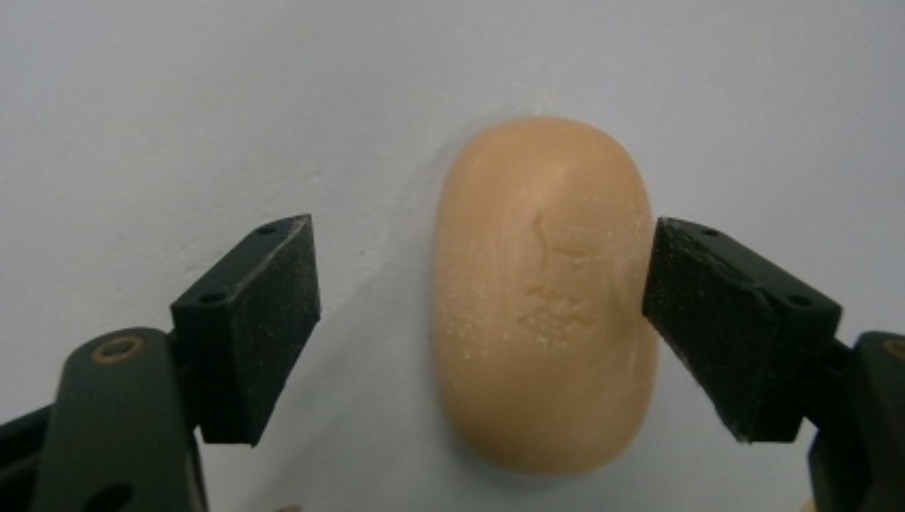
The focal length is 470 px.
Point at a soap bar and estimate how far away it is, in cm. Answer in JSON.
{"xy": [545, 338], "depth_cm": 10.9}
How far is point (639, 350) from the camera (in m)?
0.103
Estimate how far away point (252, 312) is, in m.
0.077
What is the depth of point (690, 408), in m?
0.133
